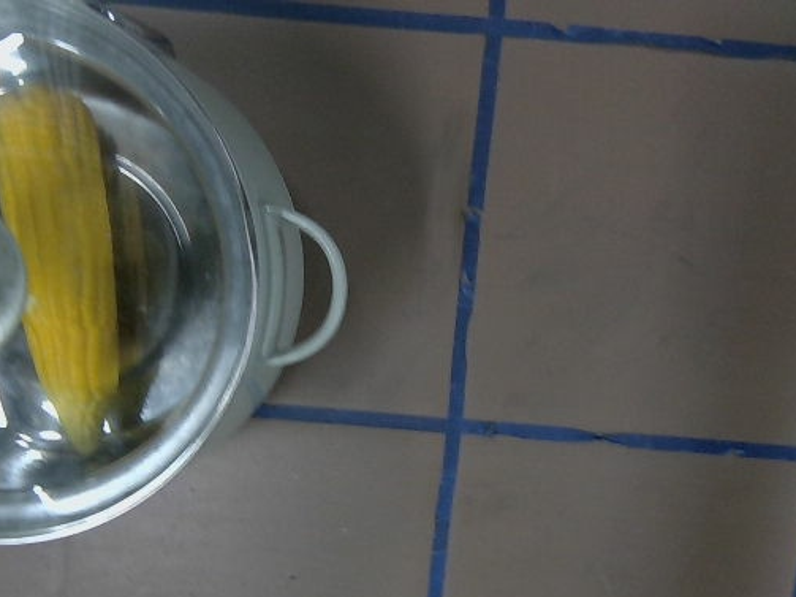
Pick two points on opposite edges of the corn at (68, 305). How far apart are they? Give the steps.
Actual span ≈ 17.6 cm
Edge pixels: (37, 85), (89, 452)
Span in pixels = sqrt((89 - 37)^2 + (452 - 85)^2) = 371 px
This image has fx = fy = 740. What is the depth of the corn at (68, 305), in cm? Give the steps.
Distance from the camera = focal length * actual span / span in pixels = 740 * 17.6 / 371 = 35.1 cm
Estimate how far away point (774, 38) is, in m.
0.424
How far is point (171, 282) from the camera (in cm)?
39.6
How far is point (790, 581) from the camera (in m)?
0.475
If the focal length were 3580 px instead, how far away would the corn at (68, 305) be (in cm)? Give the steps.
Distance from the camera = focal length * actual span / span in pixels = 3580 * 17.6 / 371 = 169.8 cm
